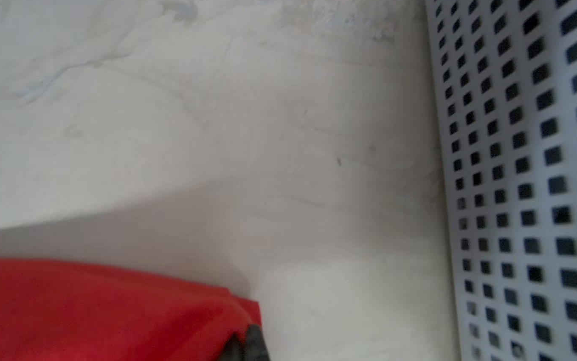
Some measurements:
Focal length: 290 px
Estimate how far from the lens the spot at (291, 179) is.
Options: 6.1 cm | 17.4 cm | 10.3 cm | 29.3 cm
17.4 cm

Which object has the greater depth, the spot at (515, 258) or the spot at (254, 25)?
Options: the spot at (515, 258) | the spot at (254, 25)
the spot at (254, 25)

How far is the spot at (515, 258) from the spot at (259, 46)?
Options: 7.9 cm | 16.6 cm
16.6 cm

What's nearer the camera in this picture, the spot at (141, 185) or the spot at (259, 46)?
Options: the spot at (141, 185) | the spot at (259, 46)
the spot at (141, 185)

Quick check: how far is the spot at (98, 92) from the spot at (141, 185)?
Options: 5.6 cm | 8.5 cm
5.6 cm

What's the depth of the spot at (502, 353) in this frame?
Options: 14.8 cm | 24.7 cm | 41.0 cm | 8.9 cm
14.8 cm

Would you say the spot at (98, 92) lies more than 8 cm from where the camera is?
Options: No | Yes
Yes

